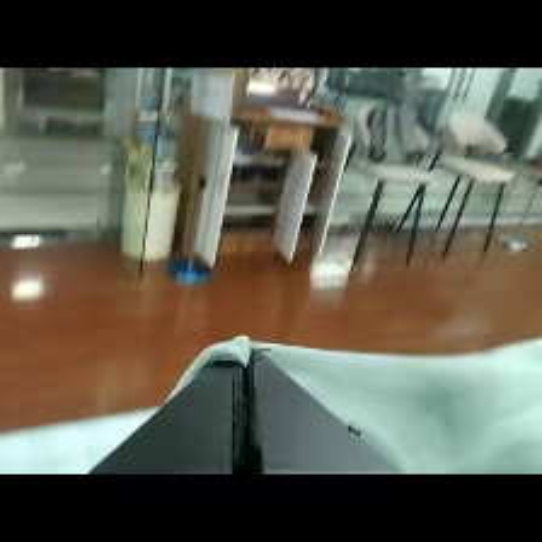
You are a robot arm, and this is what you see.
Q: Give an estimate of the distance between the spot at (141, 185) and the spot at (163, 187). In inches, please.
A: approximately 4.1in
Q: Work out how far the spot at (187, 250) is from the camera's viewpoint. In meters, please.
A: approximately 2.991m
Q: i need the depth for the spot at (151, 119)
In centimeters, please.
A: approximately 271.4cm
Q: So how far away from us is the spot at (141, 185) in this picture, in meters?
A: approximately 2.783m
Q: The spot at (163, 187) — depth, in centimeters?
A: approximately 280.0cm
